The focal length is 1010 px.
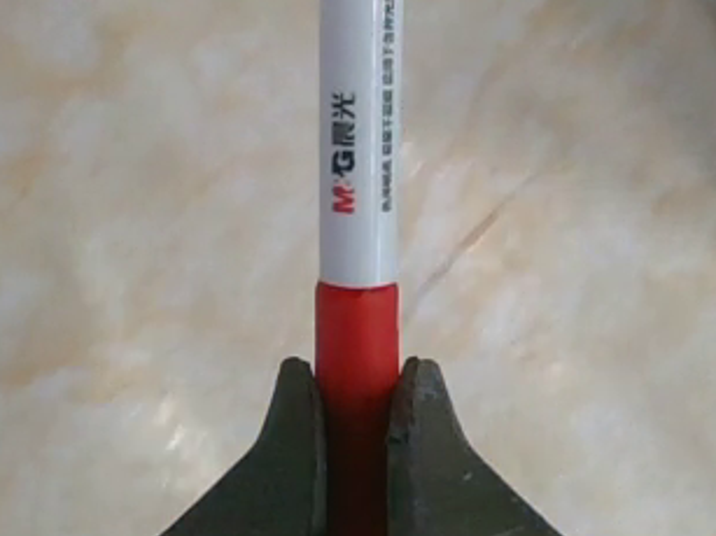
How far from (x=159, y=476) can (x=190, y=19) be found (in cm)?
15.4

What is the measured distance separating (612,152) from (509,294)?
73mm

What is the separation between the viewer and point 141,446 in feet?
1.10

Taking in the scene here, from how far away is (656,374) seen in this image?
40.8 cm

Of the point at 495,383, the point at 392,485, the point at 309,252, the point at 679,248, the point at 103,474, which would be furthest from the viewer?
the point at 679,248

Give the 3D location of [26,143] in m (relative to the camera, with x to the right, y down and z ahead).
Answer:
(-0.106, -0.040, 0.323)

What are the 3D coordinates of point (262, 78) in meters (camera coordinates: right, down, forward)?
(-0.033, -0.066, 0.351)

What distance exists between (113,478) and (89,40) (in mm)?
144

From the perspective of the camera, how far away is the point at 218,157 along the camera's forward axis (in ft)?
1.13

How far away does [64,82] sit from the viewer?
1.076 ft

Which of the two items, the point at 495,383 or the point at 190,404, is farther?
the point at 495,383

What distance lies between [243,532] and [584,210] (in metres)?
0.33

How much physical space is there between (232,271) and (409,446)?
0.805 ft

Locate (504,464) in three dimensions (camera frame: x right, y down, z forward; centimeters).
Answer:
(5.6, 7.5, 38.3)

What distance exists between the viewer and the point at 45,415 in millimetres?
325

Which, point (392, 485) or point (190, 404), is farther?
point (190, 404)

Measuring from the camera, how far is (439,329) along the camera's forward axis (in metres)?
0.37

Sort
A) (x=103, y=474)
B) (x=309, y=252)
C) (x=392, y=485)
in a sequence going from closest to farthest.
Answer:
(x=392, y=485)
(x=103, y=474)
(x=309, y=252)

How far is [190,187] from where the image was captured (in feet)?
1.12

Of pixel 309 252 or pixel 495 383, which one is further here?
pixel 495 383

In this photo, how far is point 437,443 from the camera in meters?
0.11

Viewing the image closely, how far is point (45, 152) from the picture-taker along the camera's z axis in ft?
1.07
